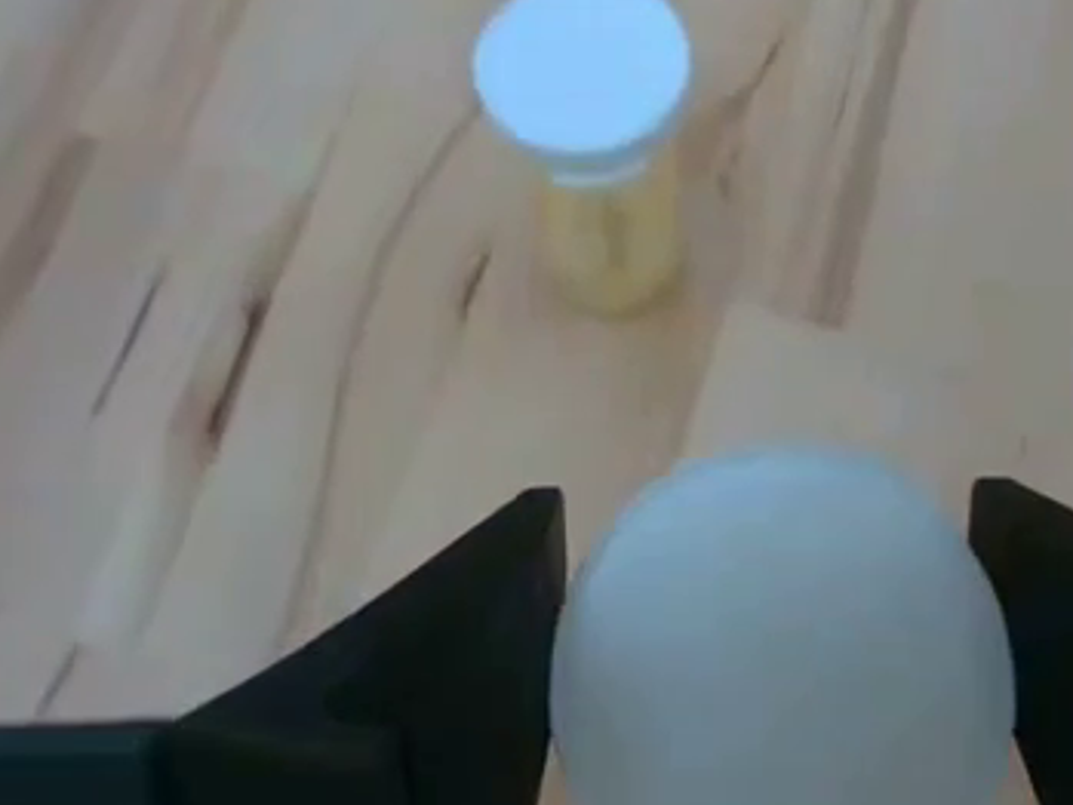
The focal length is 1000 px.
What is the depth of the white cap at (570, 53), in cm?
12.6
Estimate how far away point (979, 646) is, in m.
0.094
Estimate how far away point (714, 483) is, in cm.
10.0
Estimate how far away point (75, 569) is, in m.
0.166
